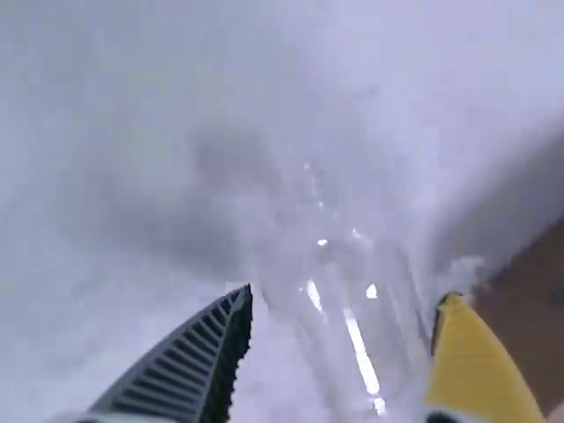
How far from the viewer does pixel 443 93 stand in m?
0.153

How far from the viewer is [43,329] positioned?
128mm

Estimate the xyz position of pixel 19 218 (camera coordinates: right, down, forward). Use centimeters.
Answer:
(-7.9, 0.2, 12.0)

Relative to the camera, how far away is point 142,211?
13.0 centimetres

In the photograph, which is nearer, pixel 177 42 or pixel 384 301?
pixel 177 42

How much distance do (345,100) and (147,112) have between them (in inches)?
2.67

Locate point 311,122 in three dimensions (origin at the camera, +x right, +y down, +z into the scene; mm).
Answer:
(10, -32, 140)

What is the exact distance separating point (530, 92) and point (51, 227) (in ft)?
0.613

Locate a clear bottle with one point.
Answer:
[357, 348]

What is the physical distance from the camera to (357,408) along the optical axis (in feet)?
0.552

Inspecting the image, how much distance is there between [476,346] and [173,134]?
0.348ft

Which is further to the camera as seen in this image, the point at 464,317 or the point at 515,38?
the point at 515,38

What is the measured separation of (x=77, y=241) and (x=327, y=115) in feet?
0.305

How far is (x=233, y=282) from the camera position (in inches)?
5.64

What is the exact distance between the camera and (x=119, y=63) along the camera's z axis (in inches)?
4.72

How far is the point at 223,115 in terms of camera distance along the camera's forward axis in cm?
13.1

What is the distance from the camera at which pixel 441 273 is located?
16.7 cm
